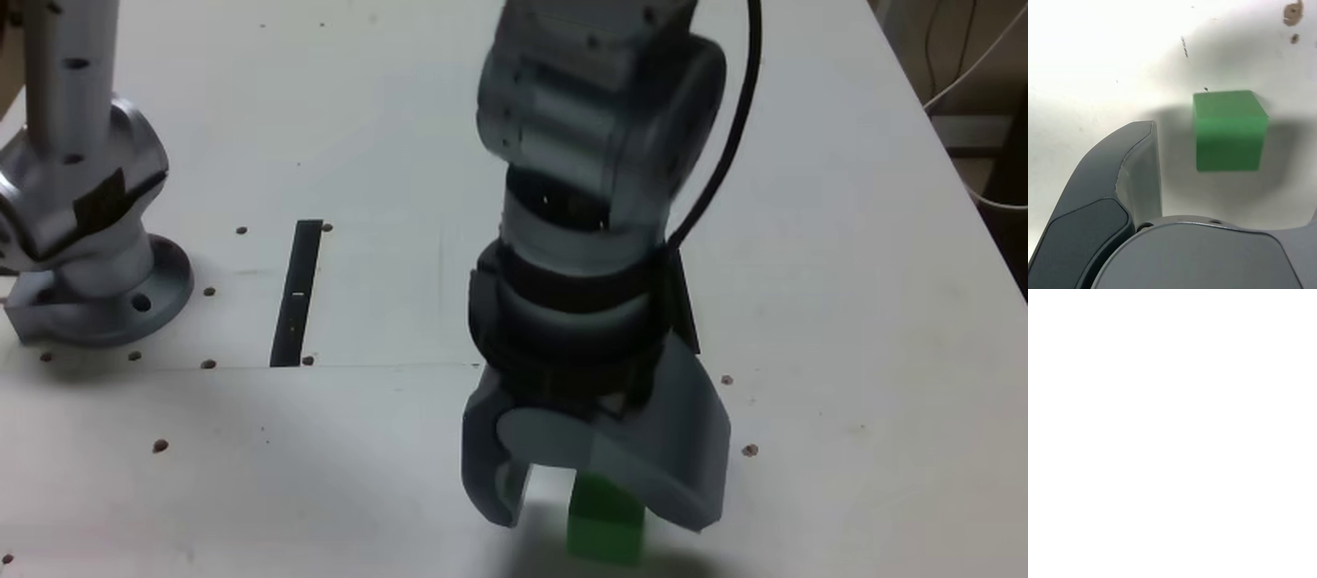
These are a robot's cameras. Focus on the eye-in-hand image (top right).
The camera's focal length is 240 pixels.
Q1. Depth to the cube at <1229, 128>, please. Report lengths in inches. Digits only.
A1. 5.4

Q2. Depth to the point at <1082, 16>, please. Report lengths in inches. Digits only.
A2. 5.5

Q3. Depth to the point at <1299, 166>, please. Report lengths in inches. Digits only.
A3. 7.8

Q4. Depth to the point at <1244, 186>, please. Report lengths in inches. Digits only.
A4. 8.3

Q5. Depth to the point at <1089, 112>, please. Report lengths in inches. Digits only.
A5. 6.9

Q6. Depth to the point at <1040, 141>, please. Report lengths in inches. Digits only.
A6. 7.5

